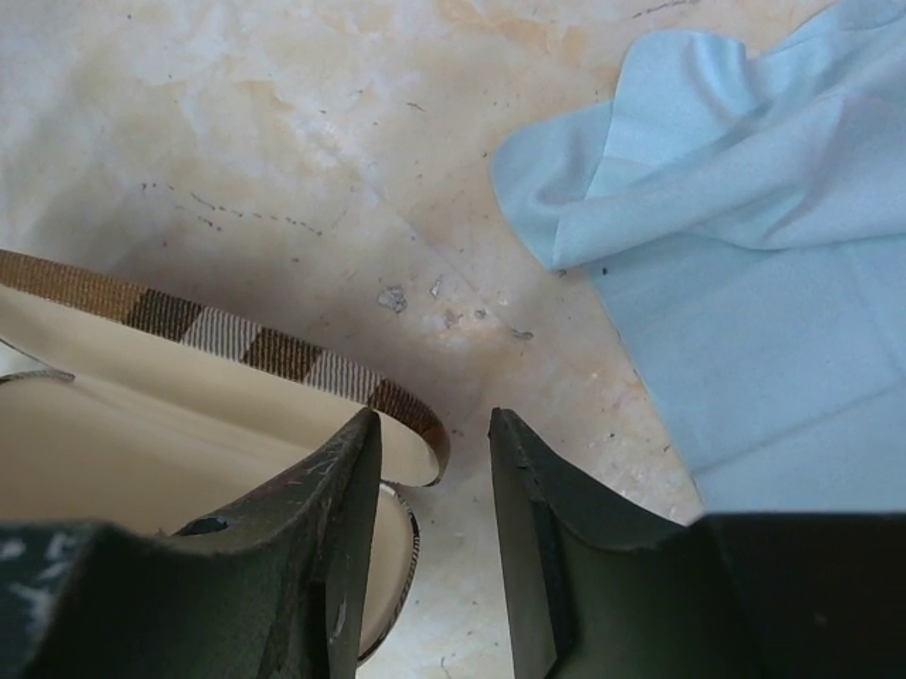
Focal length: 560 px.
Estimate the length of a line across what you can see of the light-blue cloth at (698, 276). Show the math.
Physical size ≈ 13.3 cm
Edges: (698, 33), (698, 488)
Apparent size = 488 - 33 = 455 px
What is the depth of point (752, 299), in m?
0.163
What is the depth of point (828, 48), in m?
0.152
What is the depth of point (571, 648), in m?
0.063
